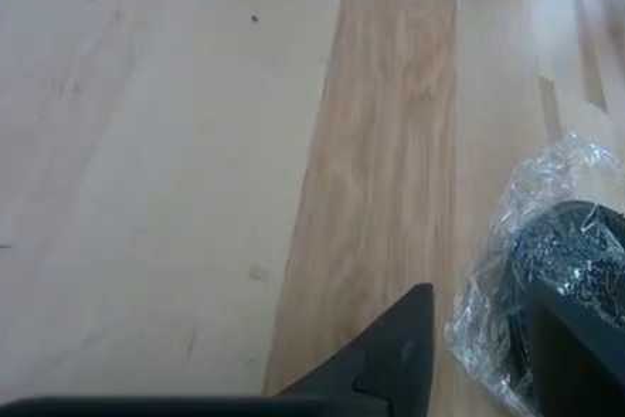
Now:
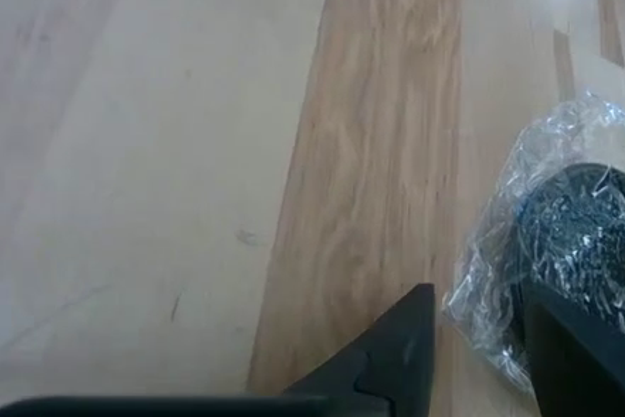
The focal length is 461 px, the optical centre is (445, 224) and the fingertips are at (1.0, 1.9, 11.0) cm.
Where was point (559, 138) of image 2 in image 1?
[548, 177]
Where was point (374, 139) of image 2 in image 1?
[377, 181]
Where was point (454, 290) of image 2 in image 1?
[454, 321]
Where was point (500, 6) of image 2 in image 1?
[490, 57]
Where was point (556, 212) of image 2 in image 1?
[548, 246]
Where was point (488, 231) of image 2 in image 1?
[485, 265]
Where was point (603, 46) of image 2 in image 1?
[586, 91]
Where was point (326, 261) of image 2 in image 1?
[333, 296]
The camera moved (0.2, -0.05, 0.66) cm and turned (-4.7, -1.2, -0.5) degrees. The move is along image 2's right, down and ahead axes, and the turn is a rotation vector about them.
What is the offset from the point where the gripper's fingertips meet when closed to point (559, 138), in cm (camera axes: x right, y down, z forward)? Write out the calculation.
Same point in image 1: (548, 177)
Lens distortion: small
With the camera's turn undone = (548, 177) rotated by (4.7, 1.2, 0.5) degrees = (560, 139)
Disparity in x = 560 - 559 = 1 px, too small to triangulate
Depth by eye: about 14.4 cm
Right of the camera = (x - centre x) * depth / focal length = (559 - 445) * 14.4 / 461 = 3.6 cm
Down from the camera = (y - centre y) * depth / focal length = (138 - 224) * 14.4 / 461 = -2.7 cm
From the fingertips = (right, down, depth) - fingertips = (3.6, -2.7, 14.4) - (1.0, 1.9, 11.0) = (2.6, -4.6, 3.4) cm
Would the fingertips close on that exact spot? no
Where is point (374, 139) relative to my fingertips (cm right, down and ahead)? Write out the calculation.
Same point in image 1: (377, 181)
Lens distortion: small
With the camera's turn undone = (377, 181) rotated by (4.7, 1.2, 0.5) degrees = (387, 142)
Disparity in x = 387 - 374 = 13 px
Pixels from centre = 387 - 445 = -58 px
Depth = (focal length * move right - pixels from centre * move ahead) / disparity = (461 * 0.2 - (-58) * 0.66) / 13 = (92.2 - (-38.28)) / 13 = 130.48 / 13 = 10.0 cm
Right of the camera = (x - centre x) * depth / focal length = (374 - 445) * 10.0 / 461 = -1.5 cm
Down from the camera = (y - centre y) * depth / focal length = (139 - 224) * 10.0 / 461 = -1.8 cm
From the fingertips = (right, down, depth) - fingertips = (-1.5, -1.8, 10.0) - (1.0, 1.9, 11.0) = (-2.5, -3.7, -1.0) cm
Would the fingertips close on that exact spot? no
